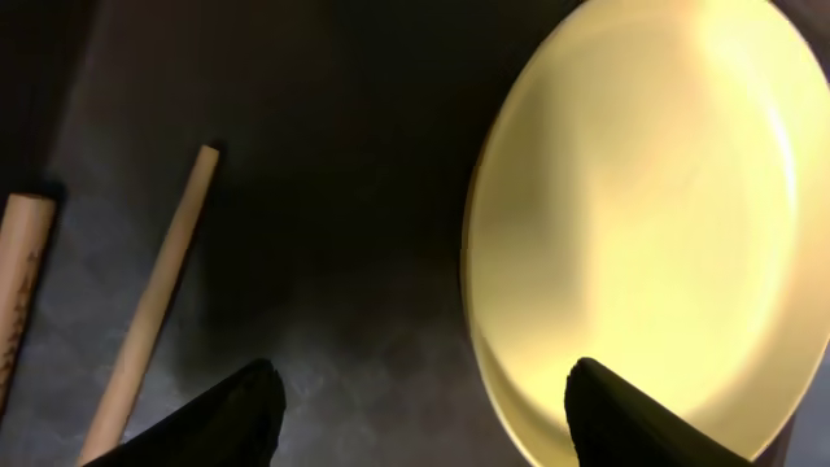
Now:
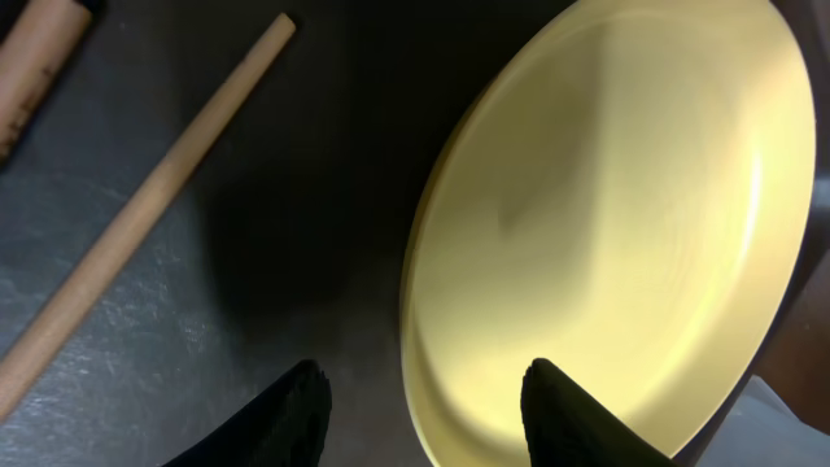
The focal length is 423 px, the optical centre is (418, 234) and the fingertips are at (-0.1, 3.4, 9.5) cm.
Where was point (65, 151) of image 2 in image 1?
[65, 312]
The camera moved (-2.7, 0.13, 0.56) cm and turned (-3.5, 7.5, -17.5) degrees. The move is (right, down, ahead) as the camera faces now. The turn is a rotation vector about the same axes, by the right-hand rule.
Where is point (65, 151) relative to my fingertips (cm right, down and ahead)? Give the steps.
Same point in image 1: (65, 312)
Lens distortion: small
With the camera's turn undone = (65, 312) rotated by (3.5, -7.5, 17.5) degrees = (-44, 162)
Shift in x = -44 − 65 = -109 px
Pixels from centre = -44 − 418 = -462 px
Depth = (focal length × move right − pixels from centre × move ahead) / shift = (423 × (-2.7) − (-462) × 0.56) / (-109) = (-1142.1 − (-258.72)) / (-109) = -883.38 / (-109) = 8.1 cm
Right of the camera = (x − centre x) × depth / focal length = (65 − 418) × 8.1 / 423 = -6.8 cm
Down from the camera = (y − centre y) × depth / focal length = (151 − 234) × 8.1 / 423 = -1.6 cm
Offset = (right, down, depth) − fingertips = (-6.8, -1.6, 8.1) − (-0.1, 3.4, 9.5) = (-6.7, -5.0, -1.4) cm
Between the fingers? no
